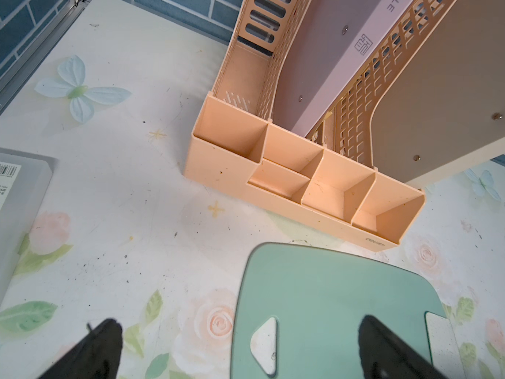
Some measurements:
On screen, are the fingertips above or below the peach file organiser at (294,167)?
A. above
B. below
B.
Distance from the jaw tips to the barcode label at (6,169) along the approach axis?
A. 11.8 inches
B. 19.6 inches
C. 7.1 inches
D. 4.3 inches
C.
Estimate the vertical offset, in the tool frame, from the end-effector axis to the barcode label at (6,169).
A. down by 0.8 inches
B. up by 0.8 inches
A.
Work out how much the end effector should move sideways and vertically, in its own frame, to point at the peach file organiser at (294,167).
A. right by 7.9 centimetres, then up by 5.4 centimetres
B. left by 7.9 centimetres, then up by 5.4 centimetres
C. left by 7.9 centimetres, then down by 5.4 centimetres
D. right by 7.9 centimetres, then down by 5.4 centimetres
D.
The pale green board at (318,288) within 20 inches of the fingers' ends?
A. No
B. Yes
B.
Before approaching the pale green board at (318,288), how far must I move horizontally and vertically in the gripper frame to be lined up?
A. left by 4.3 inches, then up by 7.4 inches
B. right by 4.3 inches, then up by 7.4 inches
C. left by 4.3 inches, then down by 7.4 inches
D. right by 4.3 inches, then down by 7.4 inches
D.
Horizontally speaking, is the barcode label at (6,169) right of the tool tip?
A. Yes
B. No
B.
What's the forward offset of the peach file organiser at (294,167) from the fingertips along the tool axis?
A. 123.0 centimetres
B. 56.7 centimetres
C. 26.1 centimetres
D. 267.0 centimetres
C.
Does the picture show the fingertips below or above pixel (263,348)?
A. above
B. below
A.
